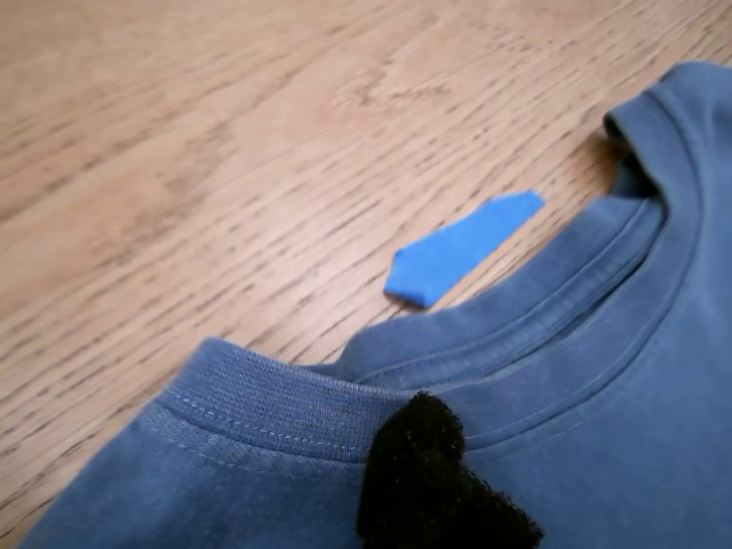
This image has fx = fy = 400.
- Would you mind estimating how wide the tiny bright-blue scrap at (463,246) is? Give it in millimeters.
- 17 mm
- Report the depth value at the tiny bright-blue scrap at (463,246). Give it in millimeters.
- 133 mm
